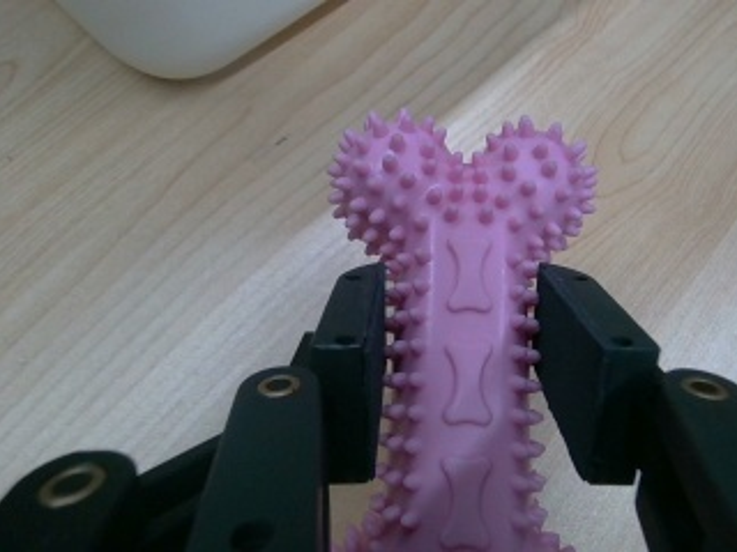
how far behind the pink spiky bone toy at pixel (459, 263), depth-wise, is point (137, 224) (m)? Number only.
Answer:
0.108
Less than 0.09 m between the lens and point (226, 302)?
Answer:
No
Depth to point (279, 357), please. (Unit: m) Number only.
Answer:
0.171
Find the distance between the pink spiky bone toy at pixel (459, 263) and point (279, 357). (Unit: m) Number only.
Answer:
0.102
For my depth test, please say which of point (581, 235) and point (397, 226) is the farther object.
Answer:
point (581, 235)
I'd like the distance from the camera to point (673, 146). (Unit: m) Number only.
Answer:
0.190
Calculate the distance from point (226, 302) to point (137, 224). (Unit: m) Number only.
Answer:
0.048
